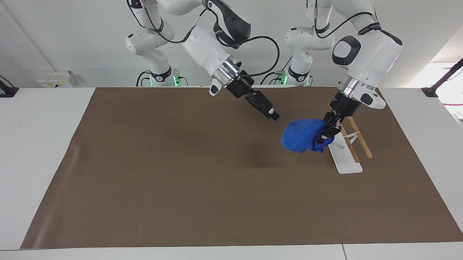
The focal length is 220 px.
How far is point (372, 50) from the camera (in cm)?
56.9
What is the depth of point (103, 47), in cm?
169.6
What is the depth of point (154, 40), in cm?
109.7
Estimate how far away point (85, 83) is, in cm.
196.2
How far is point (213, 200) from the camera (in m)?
0.88
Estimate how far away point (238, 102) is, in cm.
118.0
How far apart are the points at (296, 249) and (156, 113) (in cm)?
86.6
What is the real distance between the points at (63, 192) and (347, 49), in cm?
112.5
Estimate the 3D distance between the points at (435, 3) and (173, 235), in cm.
217.7
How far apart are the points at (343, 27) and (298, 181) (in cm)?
60.9
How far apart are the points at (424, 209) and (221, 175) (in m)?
0.81
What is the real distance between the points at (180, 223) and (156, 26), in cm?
86.9
